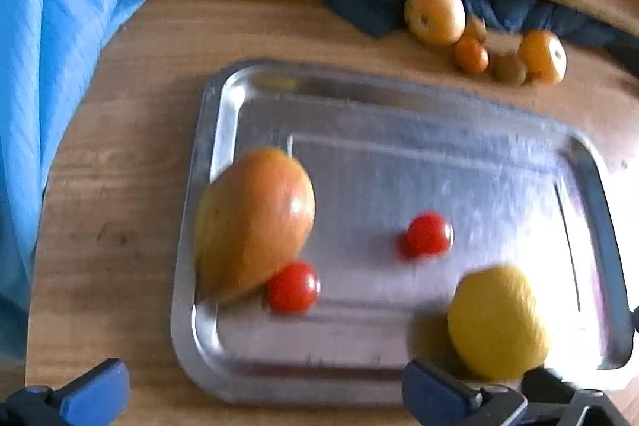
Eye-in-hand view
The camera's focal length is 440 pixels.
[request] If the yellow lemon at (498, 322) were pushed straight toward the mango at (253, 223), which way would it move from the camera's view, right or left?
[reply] left
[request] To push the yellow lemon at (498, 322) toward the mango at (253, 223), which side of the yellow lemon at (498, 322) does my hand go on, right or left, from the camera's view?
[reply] right
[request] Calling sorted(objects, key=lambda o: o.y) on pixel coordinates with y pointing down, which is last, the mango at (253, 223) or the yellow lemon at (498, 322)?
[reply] the yellow lemon
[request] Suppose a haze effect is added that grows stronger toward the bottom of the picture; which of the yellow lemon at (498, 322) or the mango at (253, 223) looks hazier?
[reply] the yellow lemon
